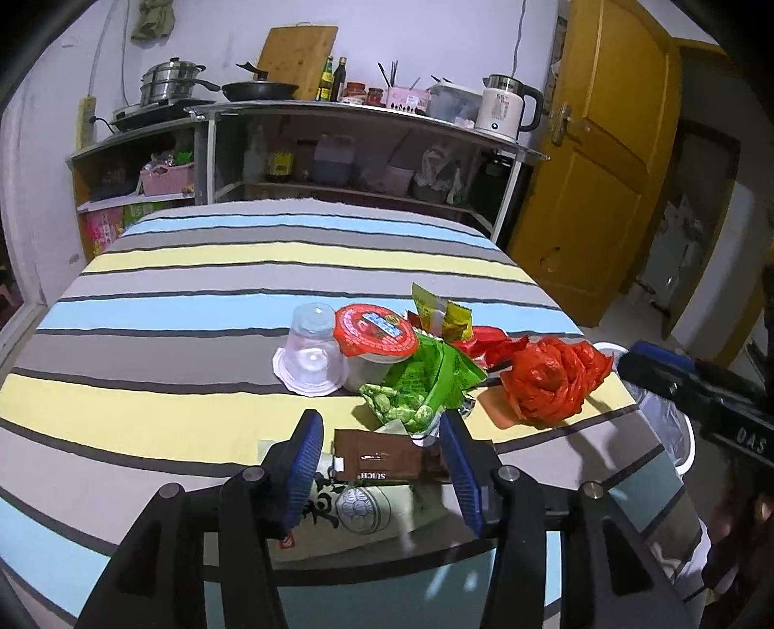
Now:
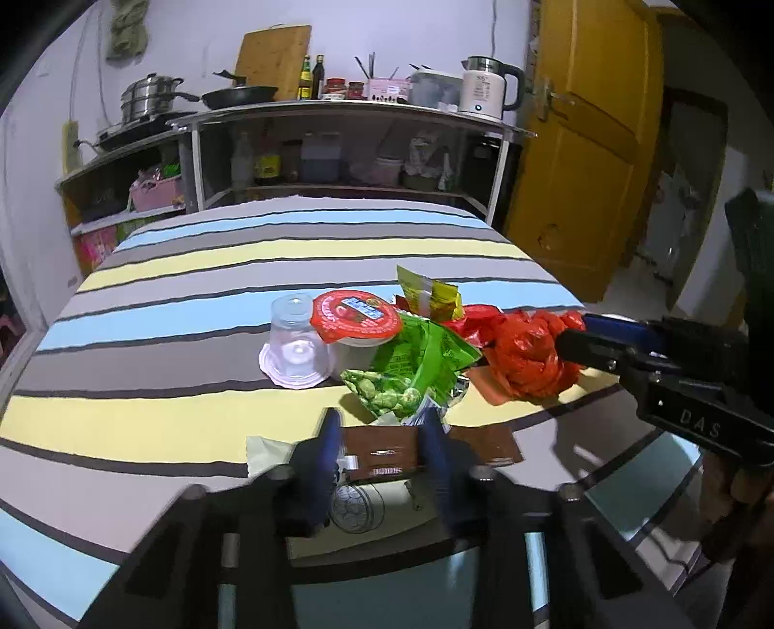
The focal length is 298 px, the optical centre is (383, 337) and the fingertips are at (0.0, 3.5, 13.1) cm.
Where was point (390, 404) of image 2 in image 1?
[403, 419]
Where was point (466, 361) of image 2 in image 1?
[473, 381]
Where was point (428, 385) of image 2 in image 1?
[440, 403]
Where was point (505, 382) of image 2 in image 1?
[516, 406]
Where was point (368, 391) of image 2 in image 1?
[383, 405]
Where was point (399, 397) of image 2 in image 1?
[413, 413]
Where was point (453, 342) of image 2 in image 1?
[462, 362]
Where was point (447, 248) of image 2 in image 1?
[456, 267]
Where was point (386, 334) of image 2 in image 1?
[405, 353]
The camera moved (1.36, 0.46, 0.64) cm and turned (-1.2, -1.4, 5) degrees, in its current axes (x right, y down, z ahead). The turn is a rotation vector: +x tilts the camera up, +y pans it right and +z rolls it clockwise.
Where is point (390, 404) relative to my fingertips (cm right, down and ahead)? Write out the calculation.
Match in image 1: (403, 419)
Lens distortion: small
Corrected for the turn = (403, 419) rotated by (1.2, 1.4, -5) degrees = (417, 410)
Parallax in x = 417 − 390 = 27 px
Pixels from centre = 417 − 383 = 34 px
Depth = (focal length × move right − pixels from centre × move ahead) / parallax = (298 × 1.36 − 34 × 0.64) / 27 = (405.28 − 21.76) / 27 = 383.52 / 27 = 14.2 cm
Right of the camera = (x − centre x) × depth / focal length = (390 − 383) × 14.2 / 298 = 0.3 cm
Down from the camera = (y − centre y) × depth / focal length = (404 − 337) × 14.2 / 298 = 3.2 cm
From the fingertips = (right, down, depth) − fingertips = (0.3, 3.2, 14.2) − (0.0, 3.5, 13.1) = (0.3, -0.3, 1.1) cm
If I closed now, would that point be between the fingertips? maybe
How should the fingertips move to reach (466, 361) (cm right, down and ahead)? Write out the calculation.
Match in image 1: (473, 381)
Lens distortion: too large to triangulate
Depth by eye ≈ 17.4 cm
Right of the camera ≈ 5.0 cm
Down from the camera ≈ 1.4 cm
From the fingertips = (right, down, depth) − fingertips = (5.0, 1.4, 17.4) − (0.0, 3.5, 13.1) = (5.0, -2.1, 4.3) cm
If I closed now, would that point be between the fingertips? no
